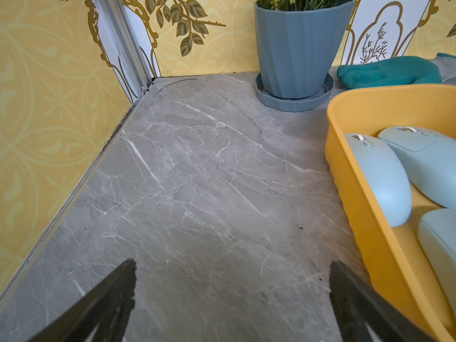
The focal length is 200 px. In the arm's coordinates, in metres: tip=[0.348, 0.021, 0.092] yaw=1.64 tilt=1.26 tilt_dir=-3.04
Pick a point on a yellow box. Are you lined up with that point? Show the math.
Yellow box: at (359, 109)
Where the gripper would land if lowered vertically: (240, 311)
Offset right in the image: about 0.150 m
Offset up in the image: about 0.170 m
Image right, in the arm's axes = (cos(yaw), sin(yaw)) = (cos(1.64), sin(1.64)) = (-0.069, 0.998)
Image up, in the arm's axes = (-sin(yaw), cos(yaw)) = (-0.998, -0.069)
Move = offset right * image right + offset up * image up = 0.150 * (-0.069, 0.998) + 0.170 * (-0.998, -0.069) = (-0.180, 0.138) m
Goal = tip + move = (0.348, 0.021) + (-0.180, 0.138) = (0.168, 0.159) m
Distance to move = sqrt((-0.180)^2 + 0.138^2) = 0.227 m
Lined up (within 0.02 m)? 0.227 >= 0.02, so no
